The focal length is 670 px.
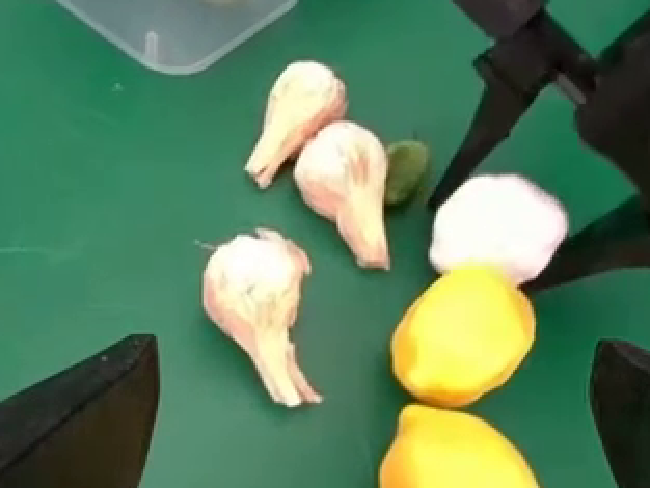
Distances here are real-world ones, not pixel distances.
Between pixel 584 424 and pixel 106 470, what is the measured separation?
0.259 metres

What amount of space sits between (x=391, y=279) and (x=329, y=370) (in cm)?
5.8

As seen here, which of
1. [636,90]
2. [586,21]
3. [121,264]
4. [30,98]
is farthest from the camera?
[586,21]

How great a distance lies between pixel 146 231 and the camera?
0.952 ft

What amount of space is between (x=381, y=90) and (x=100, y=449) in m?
0.325

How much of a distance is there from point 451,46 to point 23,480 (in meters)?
0.404

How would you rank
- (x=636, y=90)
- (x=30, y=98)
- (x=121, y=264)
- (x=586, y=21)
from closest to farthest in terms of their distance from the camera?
(x=636, y=90)
(x=121, y=264)
(x=30, y=98)
(x=586, y=21)

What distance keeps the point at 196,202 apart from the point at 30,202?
0.071m

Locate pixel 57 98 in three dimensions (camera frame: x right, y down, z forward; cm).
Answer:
(-12.9, -7.0, 31.6)

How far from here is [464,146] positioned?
11.37 inches

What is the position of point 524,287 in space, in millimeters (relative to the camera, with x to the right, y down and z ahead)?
(93, 21, 320)

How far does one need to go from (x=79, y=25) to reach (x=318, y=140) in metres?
0.147

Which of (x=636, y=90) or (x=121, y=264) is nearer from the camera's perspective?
(x=636, y=90)

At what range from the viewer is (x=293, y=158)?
0.333 metres

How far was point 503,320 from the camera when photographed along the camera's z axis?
0.860ft

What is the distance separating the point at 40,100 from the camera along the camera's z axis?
31.3 cm

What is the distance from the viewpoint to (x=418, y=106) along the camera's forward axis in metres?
0.387

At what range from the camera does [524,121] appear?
16.04 inches

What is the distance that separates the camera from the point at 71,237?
27.8 centimetres

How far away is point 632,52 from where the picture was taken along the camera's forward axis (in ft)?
0.779

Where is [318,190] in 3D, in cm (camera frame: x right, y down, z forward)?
(-0.3, -2.4, 30.7)

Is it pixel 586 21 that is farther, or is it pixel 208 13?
pixel 586 21

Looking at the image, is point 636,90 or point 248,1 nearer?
point 636,90
